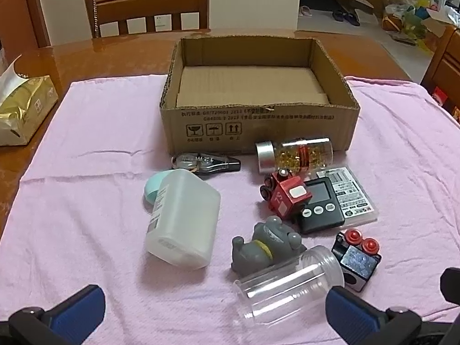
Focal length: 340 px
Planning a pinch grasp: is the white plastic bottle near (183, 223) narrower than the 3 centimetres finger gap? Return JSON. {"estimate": false}
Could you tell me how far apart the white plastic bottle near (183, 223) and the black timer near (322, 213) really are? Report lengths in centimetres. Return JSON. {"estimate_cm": 15.5}
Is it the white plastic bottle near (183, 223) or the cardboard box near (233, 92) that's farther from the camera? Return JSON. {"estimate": "cardboard box"}
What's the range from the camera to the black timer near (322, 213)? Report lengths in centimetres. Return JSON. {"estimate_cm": 35.9}
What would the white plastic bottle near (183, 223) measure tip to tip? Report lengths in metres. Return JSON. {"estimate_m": 0.091}
